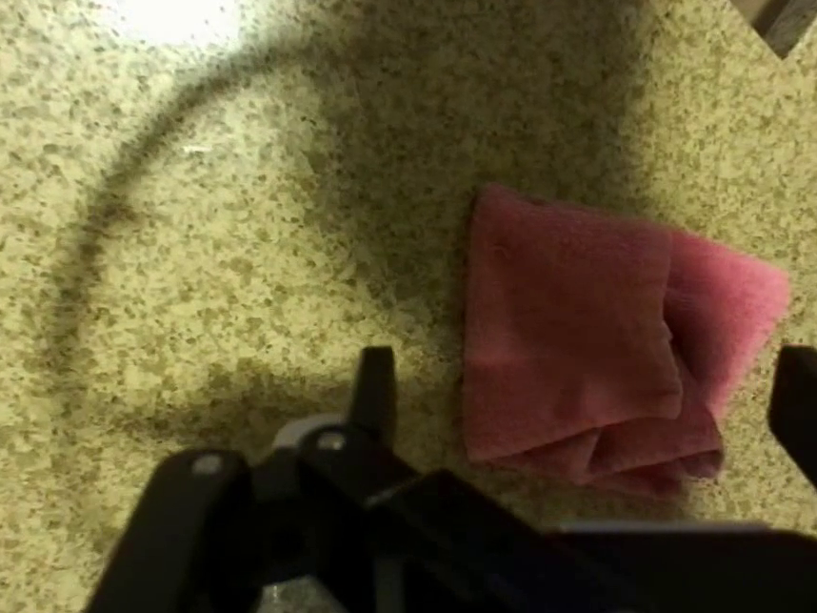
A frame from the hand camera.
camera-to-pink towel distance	33.4cm
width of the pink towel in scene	14.6cm
